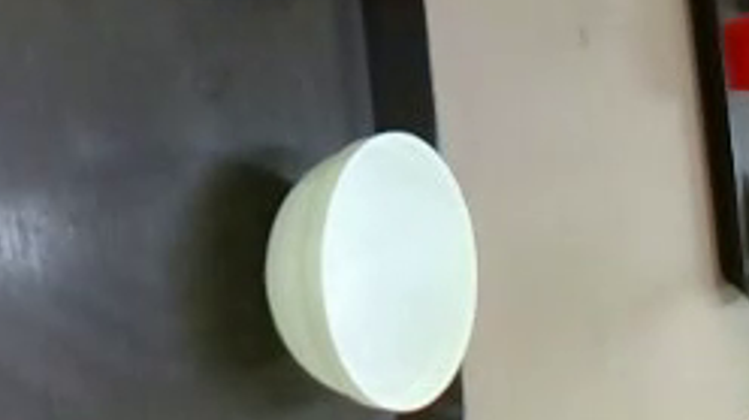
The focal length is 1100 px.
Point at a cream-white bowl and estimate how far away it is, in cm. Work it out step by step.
Position in the image: (369, 249)
Edges: (371, 140), (371, 403)
Apparent size = 403 − 140 = 263 px
Actual size ≈ 10.1 cm
Depth = focal length × actual size / apparent size = 1100 × 10.1 / 263 = 42.2 cm
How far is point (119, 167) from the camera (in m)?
0.385
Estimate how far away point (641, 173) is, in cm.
82.7
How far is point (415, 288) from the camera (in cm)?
44.2
